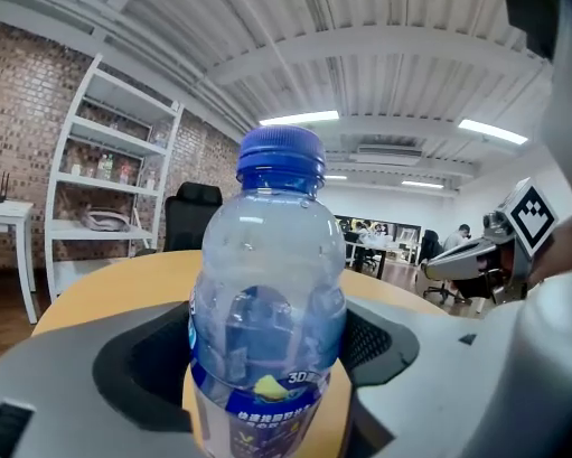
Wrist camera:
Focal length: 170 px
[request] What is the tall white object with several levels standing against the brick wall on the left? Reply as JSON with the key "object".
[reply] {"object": "shelving unit"}
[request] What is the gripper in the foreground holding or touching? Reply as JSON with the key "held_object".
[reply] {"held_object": "plastic bottle"}
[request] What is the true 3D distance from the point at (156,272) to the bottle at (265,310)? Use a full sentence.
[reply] The real-world distance between the point at (156,272) and the bottle at (265,310) is approximately 1.5 feet.
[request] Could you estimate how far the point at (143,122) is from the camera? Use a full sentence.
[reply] Relative to the camera, the point at (143,122) sits at a depth of 4.3 feet.
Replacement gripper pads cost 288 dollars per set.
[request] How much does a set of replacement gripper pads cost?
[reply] 288 dollars
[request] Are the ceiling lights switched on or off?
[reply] Switched on
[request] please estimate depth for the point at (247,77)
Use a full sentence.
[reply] Along the camera's viewing axis, the point at (247,77) is 6.0 feet out.
